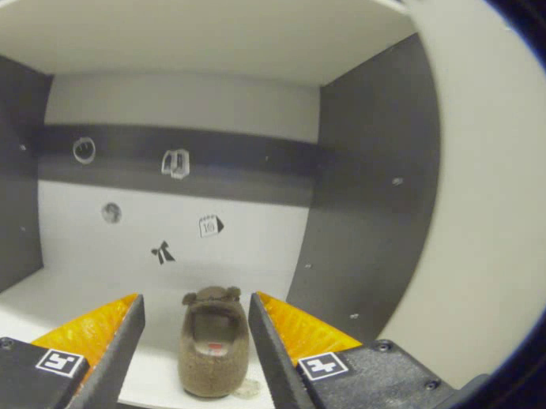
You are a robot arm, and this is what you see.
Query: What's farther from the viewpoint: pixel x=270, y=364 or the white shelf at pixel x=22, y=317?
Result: Probably the white shelf at pixel x=22, y=317.
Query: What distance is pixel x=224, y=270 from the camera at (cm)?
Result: 41.3 centimeters.
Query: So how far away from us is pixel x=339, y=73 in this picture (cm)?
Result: 30.8 centimeters, roughly.
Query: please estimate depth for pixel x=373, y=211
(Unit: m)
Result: Roughly 0.259 meters.
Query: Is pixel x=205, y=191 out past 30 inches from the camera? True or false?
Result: false
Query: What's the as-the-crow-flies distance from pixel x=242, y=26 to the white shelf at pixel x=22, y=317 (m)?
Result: Straight line: 0.516 meters.
